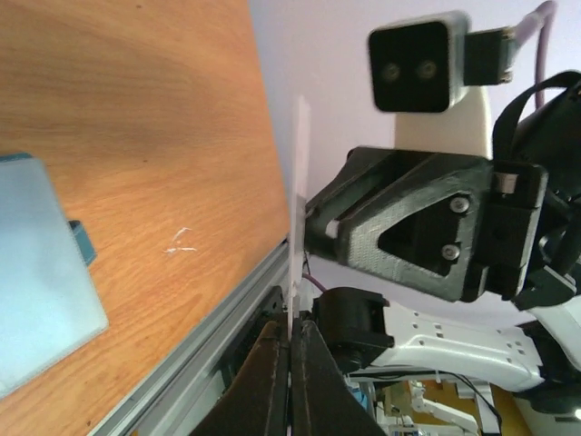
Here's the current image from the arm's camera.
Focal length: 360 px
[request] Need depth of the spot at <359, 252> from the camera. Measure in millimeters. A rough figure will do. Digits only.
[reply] 119
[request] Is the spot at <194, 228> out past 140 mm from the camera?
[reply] yep
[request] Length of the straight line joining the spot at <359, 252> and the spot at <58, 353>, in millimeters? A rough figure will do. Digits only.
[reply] 152
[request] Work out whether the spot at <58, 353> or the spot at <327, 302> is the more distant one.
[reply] spot at <327, 302>
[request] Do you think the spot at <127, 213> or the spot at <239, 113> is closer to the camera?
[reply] spot at <127, 213>
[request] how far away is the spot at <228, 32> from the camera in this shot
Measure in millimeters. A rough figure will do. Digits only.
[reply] 504
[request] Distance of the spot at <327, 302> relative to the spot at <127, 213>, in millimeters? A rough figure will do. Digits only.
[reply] 239
